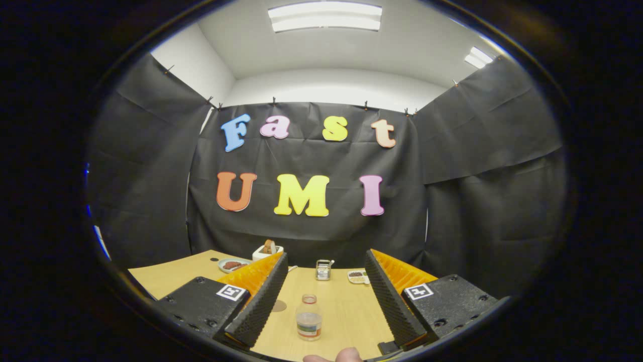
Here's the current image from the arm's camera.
Any idea how far the cup @ [323, 269] is from the coaster @ [279, 305]? A rough figure will do.

331 millimetres

Which one's further back, the coaster @ [279, 305] or the surface at [355, 297]?

The surface at [355, 297]

Camera-to-cup @ [323, 269] range? A rough figure will do.

718 millimetres

What's the distance between the surface at [406, 76] and the surface at [254, 134]? A rough figure will do.

2779 millimetres

Would you say the surface at [406, 76] is behind the surface at [254, 134], depth-wise, from the camera's view? Return a boolean.

True

